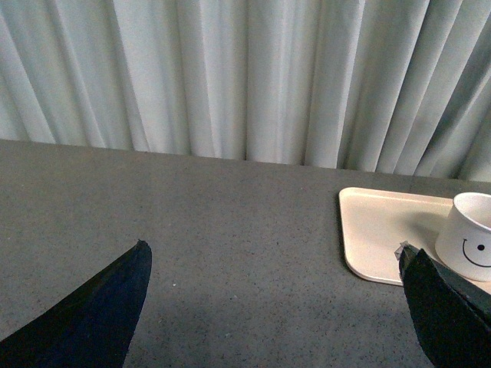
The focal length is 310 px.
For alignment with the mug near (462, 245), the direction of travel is right.
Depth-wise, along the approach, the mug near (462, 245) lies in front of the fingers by 8 in.
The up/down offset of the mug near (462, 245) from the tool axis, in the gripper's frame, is 7 in down.
